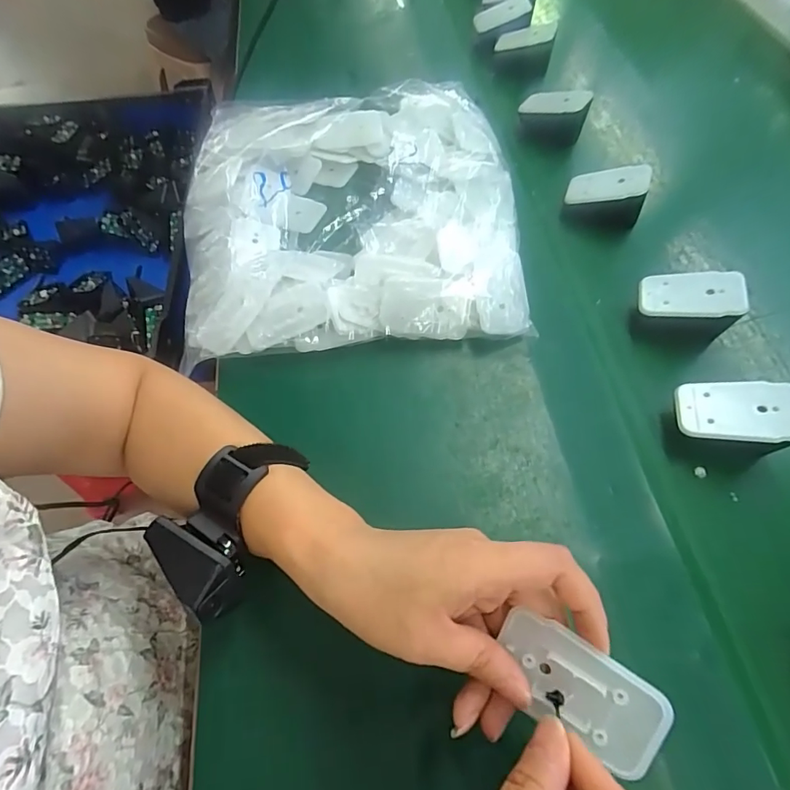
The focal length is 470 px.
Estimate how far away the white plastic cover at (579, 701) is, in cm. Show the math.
Endpoints: (497, 636), (660, 748)
Actual span ≈ 8.6 cm
Span in the image = √((660 − 497)² + (748 − 636)²) = 198 px
Depth = focal length × actual span / span in the image = 470 × 8.6 / 198 = 20.4 cm
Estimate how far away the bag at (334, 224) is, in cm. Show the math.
Endpoints: (183, 224), (516, 224)
Actual span ≈ 31.3 cm
Span in the image = 516 − 183 = 333 px
Depth = focal length × actual span / span in the image = 470 × 31.3 / 333 = 44.2 cm
